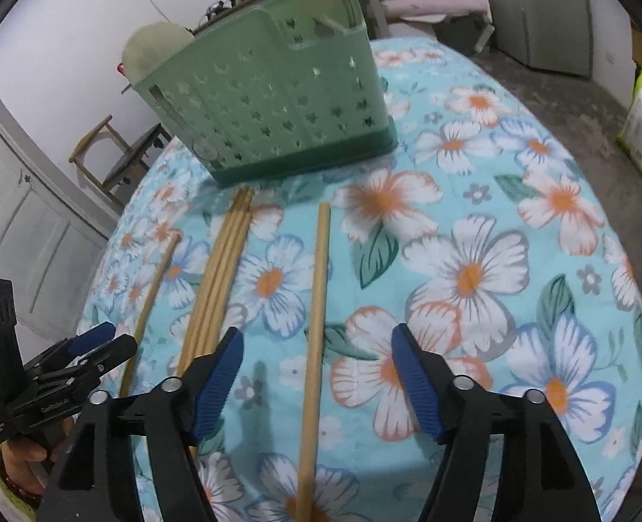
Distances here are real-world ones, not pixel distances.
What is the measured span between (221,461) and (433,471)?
11.1 centimetres

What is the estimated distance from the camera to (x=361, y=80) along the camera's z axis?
143mm

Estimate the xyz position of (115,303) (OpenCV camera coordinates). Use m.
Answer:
(-0.215, 0.044, 0.214)

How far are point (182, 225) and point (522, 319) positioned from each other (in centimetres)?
26.5

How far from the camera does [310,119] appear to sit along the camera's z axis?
172 millimetres

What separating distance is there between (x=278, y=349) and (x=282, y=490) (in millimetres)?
77

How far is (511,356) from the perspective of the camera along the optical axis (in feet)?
0.29

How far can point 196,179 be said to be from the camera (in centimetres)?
26.4

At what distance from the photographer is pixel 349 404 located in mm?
108

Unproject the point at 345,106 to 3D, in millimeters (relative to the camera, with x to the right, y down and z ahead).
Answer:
(17, -107, 162)

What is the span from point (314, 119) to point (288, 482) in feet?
0.73

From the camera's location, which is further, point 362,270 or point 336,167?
point 336,167

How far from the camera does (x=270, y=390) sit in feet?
0.41

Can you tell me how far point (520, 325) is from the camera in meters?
0.09

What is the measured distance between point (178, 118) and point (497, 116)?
10.19 inches

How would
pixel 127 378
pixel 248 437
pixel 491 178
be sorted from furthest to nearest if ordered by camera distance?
pixel 127 378 > pixel 491 178 > pixel 248 437

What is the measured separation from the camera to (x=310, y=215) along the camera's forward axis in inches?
6.92

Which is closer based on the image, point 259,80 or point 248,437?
point 248,437

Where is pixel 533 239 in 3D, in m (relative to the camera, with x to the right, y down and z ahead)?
(0.114, -0.012, 0.109)

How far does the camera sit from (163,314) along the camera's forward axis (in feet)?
0.59

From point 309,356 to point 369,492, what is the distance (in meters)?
0.07

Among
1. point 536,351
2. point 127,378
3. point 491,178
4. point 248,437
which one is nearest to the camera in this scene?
point 536,351

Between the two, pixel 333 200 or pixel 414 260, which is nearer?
pixel 414 260
